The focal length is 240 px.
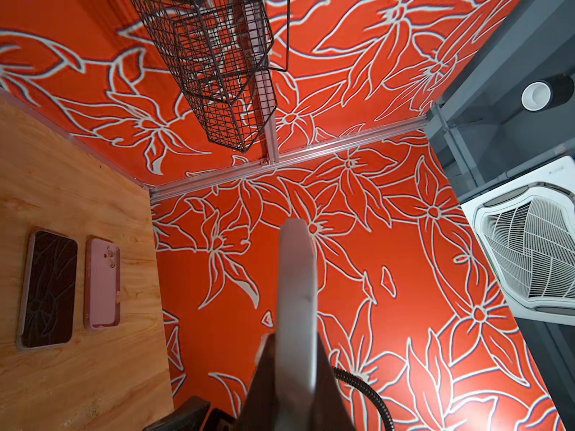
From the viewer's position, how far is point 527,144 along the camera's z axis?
7.676 feet

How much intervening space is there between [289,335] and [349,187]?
77.1 cm

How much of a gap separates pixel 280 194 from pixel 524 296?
7.179 feet

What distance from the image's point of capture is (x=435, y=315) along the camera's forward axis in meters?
0.699

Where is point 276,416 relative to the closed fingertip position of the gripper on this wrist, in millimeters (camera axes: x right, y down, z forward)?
(-2, 0, -33)

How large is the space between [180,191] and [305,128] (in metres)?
0.444

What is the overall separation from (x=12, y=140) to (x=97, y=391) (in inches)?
14.86

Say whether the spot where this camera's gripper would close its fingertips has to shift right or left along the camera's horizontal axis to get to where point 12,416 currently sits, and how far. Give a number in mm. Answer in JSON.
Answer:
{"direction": "left", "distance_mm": 308}

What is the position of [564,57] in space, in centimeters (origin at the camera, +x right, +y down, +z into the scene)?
(226.2, -120.8, 192.2)

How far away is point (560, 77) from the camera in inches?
51.26

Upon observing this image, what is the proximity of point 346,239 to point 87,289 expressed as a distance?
62.8cm

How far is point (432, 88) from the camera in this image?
68.7 cm

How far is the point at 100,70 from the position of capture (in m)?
0.390

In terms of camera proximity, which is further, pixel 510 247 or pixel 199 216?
pixel 510 247

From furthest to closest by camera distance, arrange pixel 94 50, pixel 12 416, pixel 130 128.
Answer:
pixel 130 128, pixel 94 50, pixel 12 416

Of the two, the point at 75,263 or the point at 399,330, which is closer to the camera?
the point at 75,263

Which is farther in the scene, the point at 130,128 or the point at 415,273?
the point at 415,273

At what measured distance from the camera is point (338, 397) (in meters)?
0.066

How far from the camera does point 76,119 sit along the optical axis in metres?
0.457

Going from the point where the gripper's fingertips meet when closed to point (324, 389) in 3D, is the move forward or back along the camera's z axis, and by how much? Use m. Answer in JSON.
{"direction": "back", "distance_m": 0.027}

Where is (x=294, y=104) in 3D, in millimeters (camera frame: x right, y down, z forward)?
(19, -258, 591)

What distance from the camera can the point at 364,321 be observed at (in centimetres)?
70.0

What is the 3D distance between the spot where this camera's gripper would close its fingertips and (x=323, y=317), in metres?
0.658

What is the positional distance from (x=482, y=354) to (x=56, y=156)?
1.070m

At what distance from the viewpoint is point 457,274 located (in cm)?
72.5

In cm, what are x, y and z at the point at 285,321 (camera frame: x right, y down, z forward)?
(0.0, 2.5, 6.3)

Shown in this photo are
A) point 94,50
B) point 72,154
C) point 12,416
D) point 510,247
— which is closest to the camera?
point 12,416
